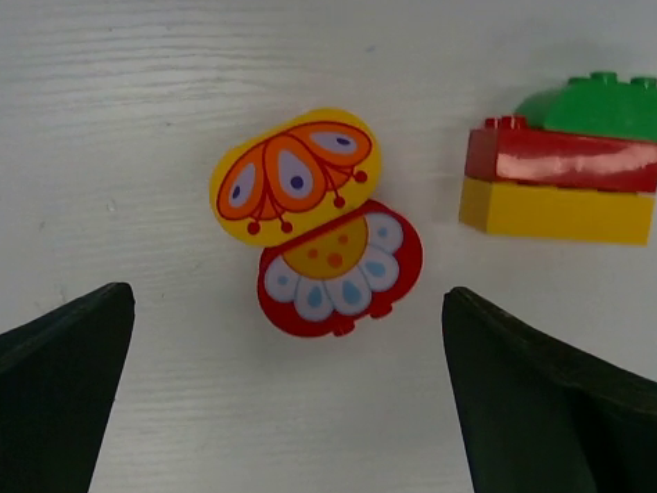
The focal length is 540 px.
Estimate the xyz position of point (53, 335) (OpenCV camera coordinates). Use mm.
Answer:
(-53, 17, 102)

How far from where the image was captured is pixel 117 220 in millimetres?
218

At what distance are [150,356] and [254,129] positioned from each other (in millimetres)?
106

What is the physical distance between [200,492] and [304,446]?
0.171 feet

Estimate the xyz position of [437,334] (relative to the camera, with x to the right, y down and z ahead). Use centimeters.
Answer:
(4.7, 3.8, 24.1)

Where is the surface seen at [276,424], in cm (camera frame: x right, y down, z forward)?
(-2.3, 7.9, 24.2)

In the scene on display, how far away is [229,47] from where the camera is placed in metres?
0.21

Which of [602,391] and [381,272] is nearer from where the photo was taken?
[602,391]

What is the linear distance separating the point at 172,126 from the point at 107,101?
2.7 cm

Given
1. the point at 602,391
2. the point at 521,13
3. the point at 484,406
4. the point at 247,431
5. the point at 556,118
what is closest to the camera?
the point at 602,391

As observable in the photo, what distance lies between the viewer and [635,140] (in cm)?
20.0

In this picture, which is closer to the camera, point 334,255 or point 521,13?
point 334,255

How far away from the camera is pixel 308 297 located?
0.20 m

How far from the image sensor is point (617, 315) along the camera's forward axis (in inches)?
9.71

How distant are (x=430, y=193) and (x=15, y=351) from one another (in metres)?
0.17

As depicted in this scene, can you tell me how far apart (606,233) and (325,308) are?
10.9 centimetres

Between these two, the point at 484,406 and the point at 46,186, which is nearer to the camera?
the point at 484,406

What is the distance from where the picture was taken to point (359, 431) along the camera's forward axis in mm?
246

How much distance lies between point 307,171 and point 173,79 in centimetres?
6.9

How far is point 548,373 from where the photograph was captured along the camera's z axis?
0.290 feet

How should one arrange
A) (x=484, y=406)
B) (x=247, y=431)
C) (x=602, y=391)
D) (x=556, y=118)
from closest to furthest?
(x=602, y=391) → (x=484, y=406) → (x=556, y=118) → (x=247, y=431)

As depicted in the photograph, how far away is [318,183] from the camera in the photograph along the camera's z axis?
0.629 feet

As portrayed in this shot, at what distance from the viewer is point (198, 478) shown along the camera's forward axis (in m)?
0.24
